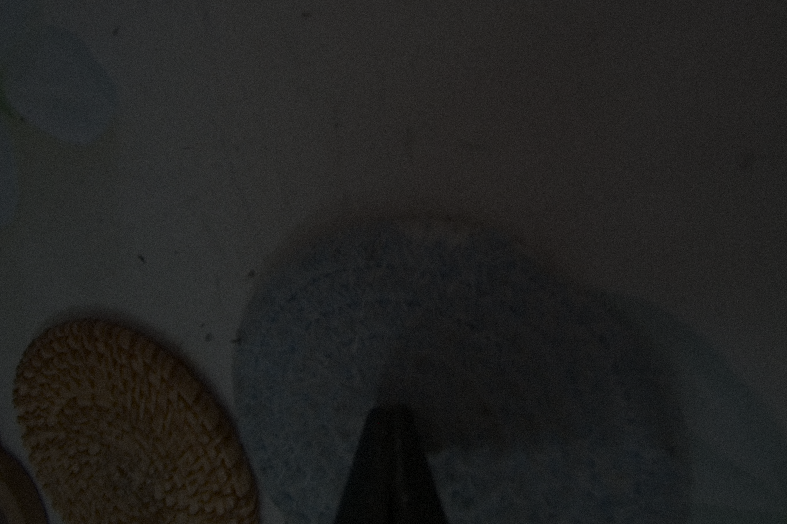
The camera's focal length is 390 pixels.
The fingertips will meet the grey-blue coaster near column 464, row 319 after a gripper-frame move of 0.7 in right, 1.1 in up and 0.2 in forward.
